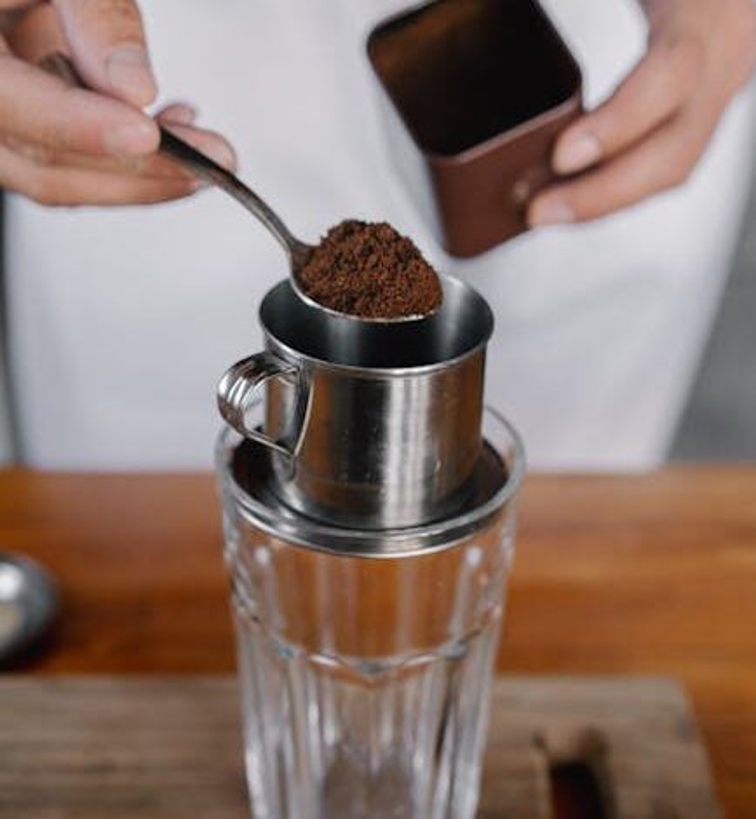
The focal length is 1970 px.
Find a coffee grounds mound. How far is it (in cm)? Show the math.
Location: (370, 274)
Opposite edges: (309, 258), (441, 291)
Apparent span = √((441 - 309)² + (291 - 258)²) = 136 px
Actual span ≈ 3.9 cm
Depth = focal length × actual span / apparent span = 1970 × 3.9 / 136 = 56.5 cm
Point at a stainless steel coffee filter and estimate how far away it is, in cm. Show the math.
Location: (366, 410)
Opposite edges: (220, 403), (481, 413)
Apparent span = √((481 - 220)² + (413 - 403)²) = 261 px
Actual span ≈ 7.6 cm
Depth = focal length × actual span / apparent span = 1970 × 7.6 / 261 = 57.4 cm
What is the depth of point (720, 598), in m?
0.77
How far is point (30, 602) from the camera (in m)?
0.74
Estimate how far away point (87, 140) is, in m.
0.65
